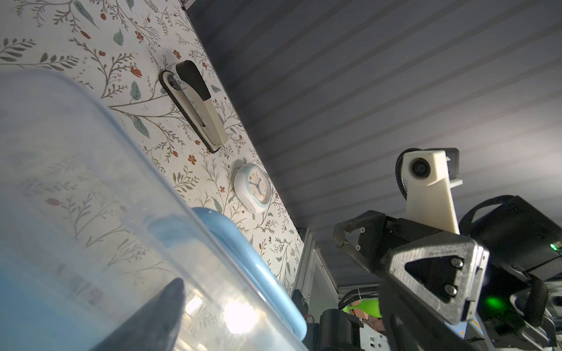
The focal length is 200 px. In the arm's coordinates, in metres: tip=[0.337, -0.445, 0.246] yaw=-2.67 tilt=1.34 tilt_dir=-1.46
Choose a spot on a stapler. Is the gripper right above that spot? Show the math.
Stapler: pixel (188, 91)
Where the gripper would land: (86, 320)
Offset right in the picture ≈ -0.023 m, after correcting for the viewing angle (in raw pixels, the point is right of the landing spot)
Offset up in the picture ≈ 0.312 m
Picture right, in the arm's axes = (cos(yaw), sin(yaw)) = (cos(-2.67), sin(-2.67)) = (-0.891, -0.454)
Picture up, in the arm's axes = (-sin(yaw), cos(yaw)) = (0.454, -0.891)
Move = offset right * picture right + offset up * picture up = -0.023 * (-0.891, -0.454) + 0.312 * (0.454, -0.891) = (0.162, -0.268) m
Goal = tip + move = (0.337, -0.445) + (0.162, -0.268) = (0.499, -0.713) m
Distance to move = sqrt(0.162^2 + (-0.268)^2) = 0.313 m
Lined up (within 0.02 m)? 0.313 >= 0.02, so no
